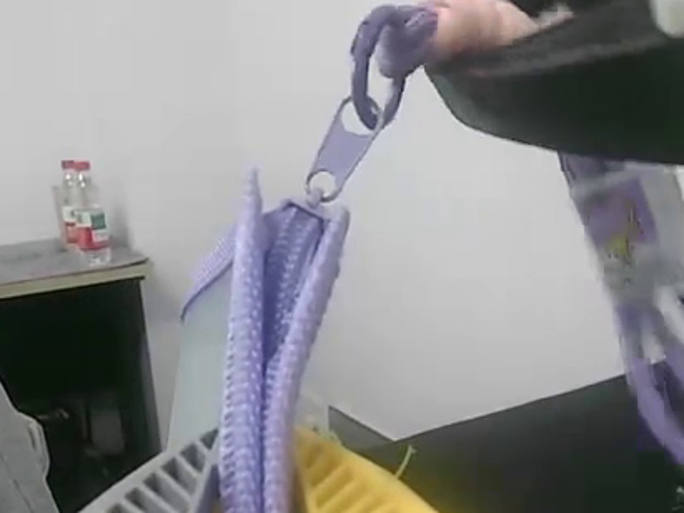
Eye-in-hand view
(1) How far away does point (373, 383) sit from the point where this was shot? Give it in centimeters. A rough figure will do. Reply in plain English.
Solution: Point (373, 383) is at a depth of 133 cm.
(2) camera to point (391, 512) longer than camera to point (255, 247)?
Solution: No.
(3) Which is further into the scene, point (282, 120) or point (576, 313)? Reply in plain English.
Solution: Ranking point (282, 120) and point (576, 313) by depth, the farther comes out as point (282, 120).
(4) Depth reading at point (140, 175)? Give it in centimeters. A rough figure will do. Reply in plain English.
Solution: The camera sees point (140, 175) at a depth of 181 cm.
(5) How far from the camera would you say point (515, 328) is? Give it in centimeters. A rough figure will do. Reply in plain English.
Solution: The image puts point (515, 328) at a depth of 101 cm.
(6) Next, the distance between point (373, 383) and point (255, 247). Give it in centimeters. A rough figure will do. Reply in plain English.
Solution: Point (373, 383) and point (255, 247) are 123 cm apart.
